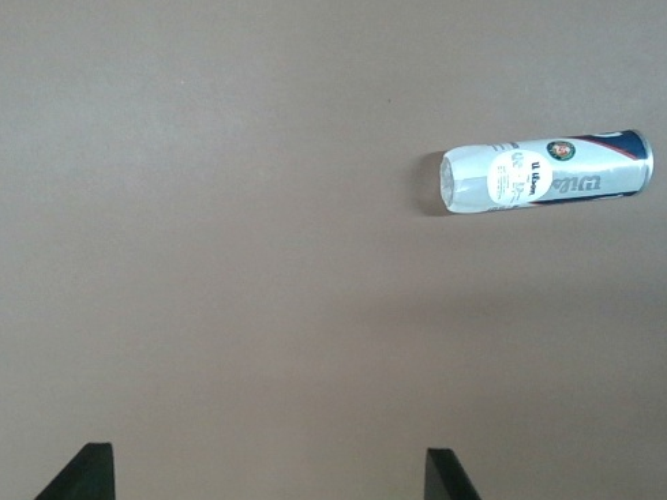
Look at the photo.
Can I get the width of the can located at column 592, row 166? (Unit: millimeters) 70 mm
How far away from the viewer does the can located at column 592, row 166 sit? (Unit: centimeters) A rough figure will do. 56 cm
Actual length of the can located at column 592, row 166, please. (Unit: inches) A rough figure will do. 9 in
